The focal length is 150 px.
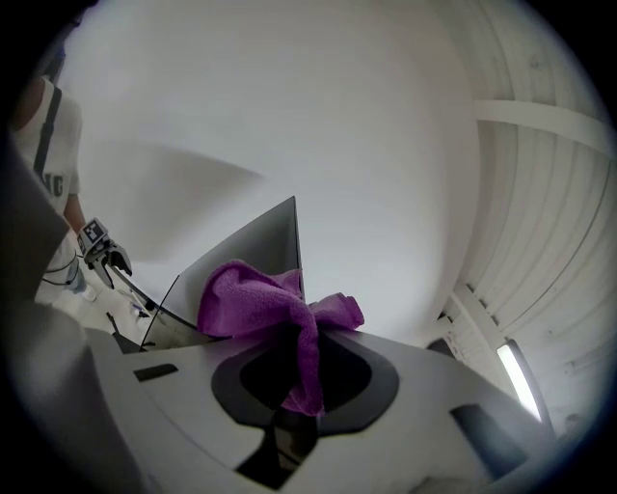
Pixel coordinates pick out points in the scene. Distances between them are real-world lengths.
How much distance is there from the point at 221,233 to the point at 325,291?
68.1cm

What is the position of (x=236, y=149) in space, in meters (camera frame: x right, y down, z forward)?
(-0.261, -0.357, 0.434)

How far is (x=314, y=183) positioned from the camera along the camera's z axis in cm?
53.5

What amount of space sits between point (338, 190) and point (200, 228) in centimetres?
64.9

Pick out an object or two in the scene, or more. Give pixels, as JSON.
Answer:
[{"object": "purple cloth", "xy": [254, 298]}]

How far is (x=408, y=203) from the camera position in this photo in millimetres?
615

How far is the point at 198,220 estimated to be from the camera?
1.858 feet

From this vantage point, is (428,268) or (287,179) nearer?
(287,179)

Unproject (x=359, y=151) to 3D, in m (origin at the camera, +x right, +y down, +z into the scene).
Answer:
(0.189, -0.363, 0.477)

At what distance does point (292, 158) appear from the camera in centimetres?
47.6

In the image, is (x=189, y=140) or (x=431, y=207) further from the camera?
(x=431, y=207)

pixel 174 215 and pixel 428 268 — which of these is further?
pixel 428 268

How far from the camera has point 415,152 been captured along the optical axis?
0.476 meters

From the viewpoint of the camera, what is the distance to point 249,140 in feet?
1.388

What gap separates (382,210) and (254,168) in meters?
0.575

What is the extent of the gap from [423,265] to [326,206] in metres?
0.886

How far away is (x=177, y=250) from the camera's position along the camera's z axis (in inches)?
25.26

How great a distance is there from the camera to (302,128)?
420 millimetres
